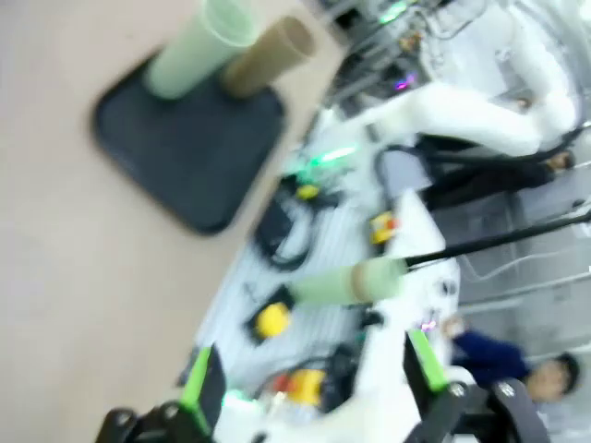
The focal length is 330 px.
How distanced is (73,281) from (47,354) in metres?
0.090

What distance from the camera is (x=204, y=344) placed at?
1.896 ft

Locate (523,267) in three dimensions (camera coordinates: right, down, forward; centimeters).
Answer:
(218.7, 38.5, 269.3)

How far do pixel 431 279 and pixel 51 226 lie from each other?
1281 millimetres

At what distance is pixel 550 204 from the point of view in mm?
2855

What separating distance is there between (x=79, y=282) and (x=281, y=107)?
18.92 inches

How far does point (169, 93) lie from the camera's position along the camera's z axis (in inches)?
17.31

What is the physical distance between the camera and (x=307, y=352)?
77.0cm

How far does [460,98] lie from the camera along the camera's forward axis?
707 millimetres

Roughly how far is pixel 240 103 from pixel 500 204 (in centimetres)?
405.8

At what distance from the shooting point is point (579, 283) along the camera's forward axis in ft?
7.072

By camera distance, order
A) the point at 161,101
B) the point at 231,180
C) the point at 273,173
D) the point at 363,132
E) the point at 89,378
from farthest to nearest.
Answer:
the point at 363,132
the point at 273,173
the point at 231,180
the point at 161,101
the point at 89,378

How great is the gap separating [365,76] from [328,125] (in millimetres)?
1774

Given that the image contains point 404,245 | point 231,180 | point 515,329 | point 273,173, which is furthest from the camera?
point 515,329

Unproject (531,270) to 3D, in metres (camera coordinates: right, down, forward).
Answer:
(2.228, 0.413, 2.602)

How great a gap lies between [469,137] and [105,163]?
0.772m

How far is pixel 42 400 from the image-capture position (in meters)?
0.254

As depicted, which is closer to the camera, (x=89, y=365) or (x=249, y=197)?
(x=89, y=365)

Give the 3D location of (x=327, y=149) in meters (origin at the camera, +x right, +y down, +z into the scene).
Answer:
(0.093, -0.225, 0.949)

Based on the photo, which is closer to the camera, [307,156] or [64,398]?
[64,398]

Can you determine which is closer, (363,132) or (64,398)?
(64,398)

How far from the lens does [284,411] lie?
601 millimetres

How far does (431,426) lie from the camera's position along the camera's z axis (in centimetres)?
7.1
